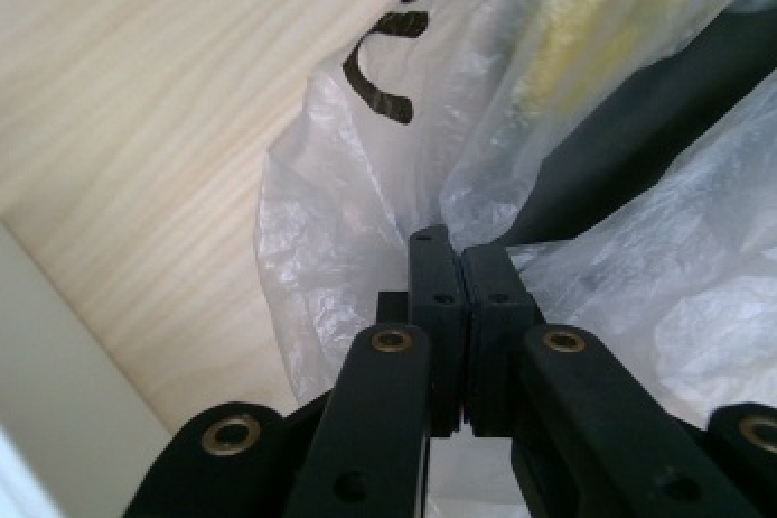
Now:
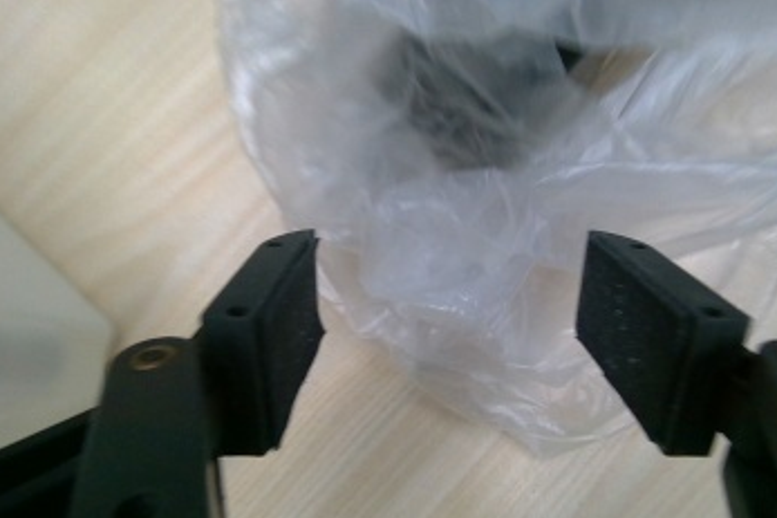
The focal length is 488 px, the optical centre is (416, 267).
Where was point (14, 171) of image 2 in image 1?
[115, 296]
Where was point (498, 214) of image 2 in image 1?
hidden
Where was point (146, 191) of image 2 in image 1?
[245, 328]
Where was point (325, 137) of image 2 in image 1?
hidden
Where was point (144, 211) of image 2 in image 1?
[241, 350]
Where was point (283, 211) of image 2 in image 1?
hidden
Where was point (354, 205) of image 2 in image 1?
hidden
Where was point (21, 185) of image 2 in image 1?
[120, 311]
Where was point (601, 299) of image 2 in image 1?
on the gripper
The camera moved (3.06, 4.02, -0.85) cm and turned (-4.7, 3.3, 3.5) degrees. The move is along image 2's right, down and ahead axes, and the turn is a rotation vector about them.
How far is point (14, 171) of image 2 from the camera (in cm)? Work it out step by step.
Same point in image 1: (115, 296)
Lens distortion: small
With the camera's turn undone = (115, 296) rotated by (4.7, -3.3, -3.5) degrees = (77, 276)
Parallax in y = 276 - 171 = 105 px
Pixels from centre = 276 - 267 = 9 px
Depth = (focal length * move down - pixels from centre * move ahead) / parallax = (488 * 4.02 - 9 * (-0.85)) / 105 = (1961.76 - (-7.65)) / 105 = 1969.41 / 105 = 18.8 cm
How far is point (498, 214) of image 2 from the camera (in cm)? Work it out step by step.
Same point in image 1: hidden, so can't triangulate
Estimated depth: about 17.7 cm
